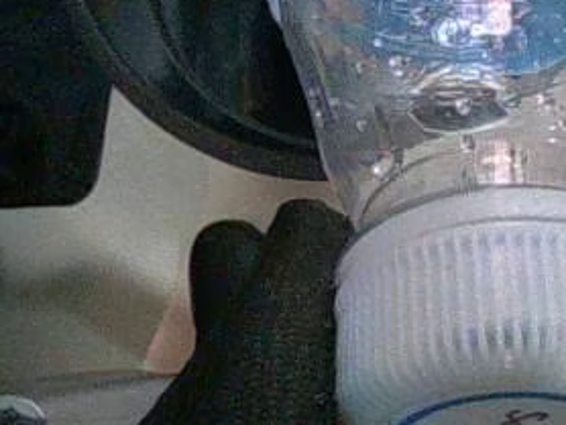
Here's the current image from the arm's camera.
Can you tell me whether point (288,348) or point (180,86) is closer to the camera?
a) point (288,348) b) point (180,86)
Answer: a) point (288,348)
how far away is point (288,348) from point (387,265)
Give it in m. Round it.
Answer: 0.01 m
Compute the depth of point (530,356) in camera coordinates.
a) 0.09 m b) 0.06 m c) 0.12 m d) 0.17 m
Answer: b) 0.06 m
does point (338,167) sit further than 0.06 m away from the lens
a) Yes b) No
Answer: a) Yes
Let me know the depth of point (25,281).
a) 2.43 m b) 0.65 m c) 1.01 m d) 1.57 m
Answer: b) 0.65 m
